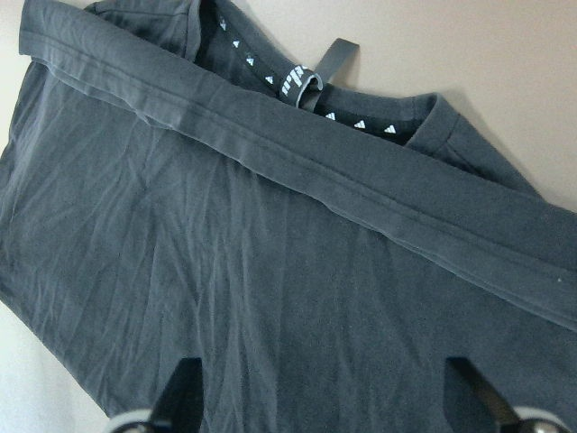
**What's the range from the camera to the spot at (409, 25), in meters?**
Roughly 0.266 metres.

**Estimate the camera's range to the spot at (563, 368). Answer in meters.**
The camera is 0.208 metres from the spot at (563, 368).

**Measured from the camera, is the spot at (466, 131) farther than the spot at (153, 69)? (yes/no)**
no

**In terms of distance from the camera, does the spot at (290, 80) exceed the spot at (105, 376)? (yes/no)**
no

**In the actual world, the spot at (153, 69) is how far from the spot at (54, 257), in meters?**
Roughly 0.187 metres in a straight line.

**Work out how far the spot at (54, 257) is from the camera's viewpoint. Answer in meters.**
Close to 0.366 metres.

